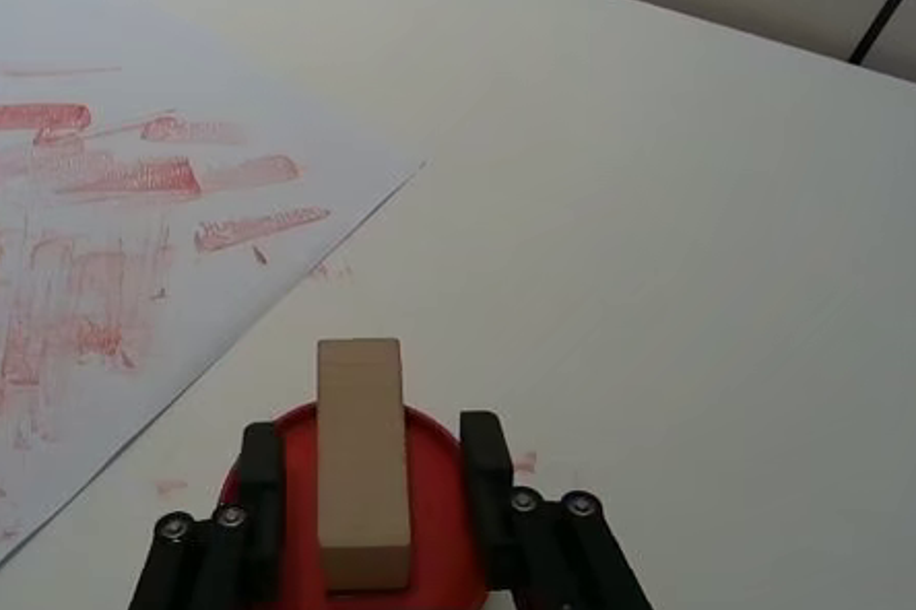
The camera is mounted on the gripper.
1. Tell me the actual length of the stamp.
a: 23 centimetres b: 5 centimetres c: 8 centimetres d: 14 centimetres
b
